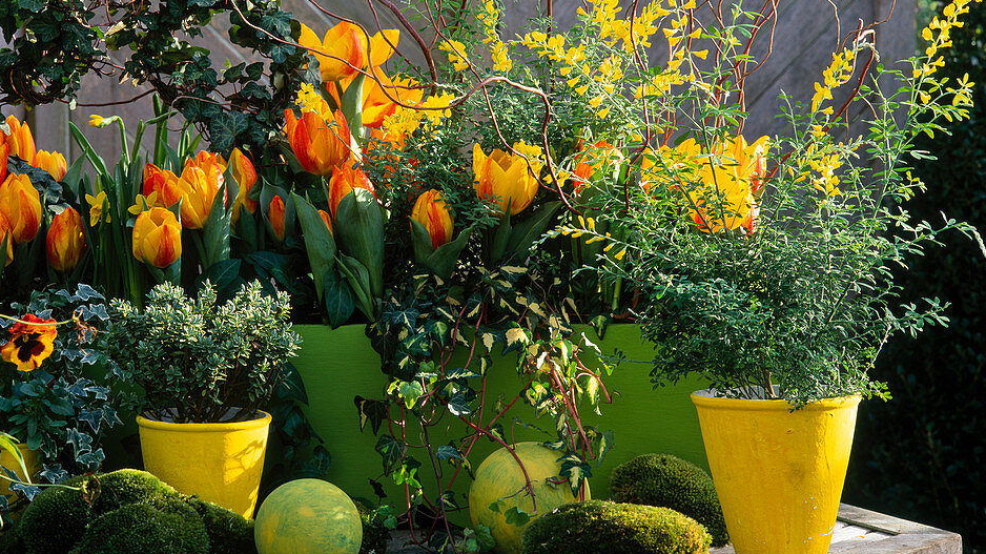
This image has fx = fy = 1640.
The ceramic garden sphere at (514, 492) width (meters)? Digits only.
Answer: 0.09
For this image, determine the depth of the small yellow pot at (778, 474). Answer in meters. Digits only.
Answer: 1.44
